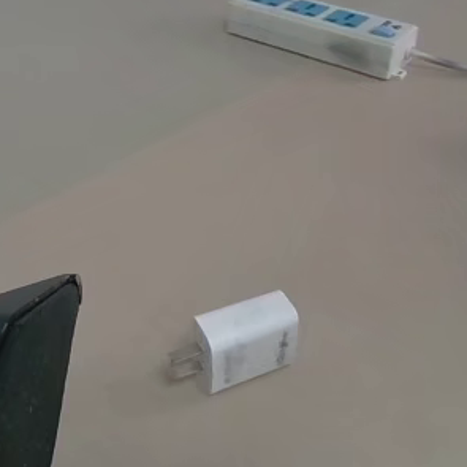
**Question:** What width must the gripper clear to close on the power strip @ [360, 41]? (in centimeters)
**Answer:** Approx. 5 cm.

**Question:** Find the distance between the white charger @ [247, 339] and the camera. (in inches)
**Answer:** Approx. 11 in.

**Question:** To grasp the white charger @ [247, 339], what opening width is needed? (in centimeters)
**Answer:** Approx. 4 cm.

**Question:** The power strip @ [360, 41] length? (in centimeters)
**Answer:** Approx. 18 cm.

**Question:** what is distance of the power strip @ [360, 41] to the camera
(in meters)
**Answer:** Approx. 0.54 m.

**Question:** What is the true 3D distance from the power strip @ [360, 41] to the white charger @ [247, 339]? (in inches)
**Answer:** Approx. 14 in.

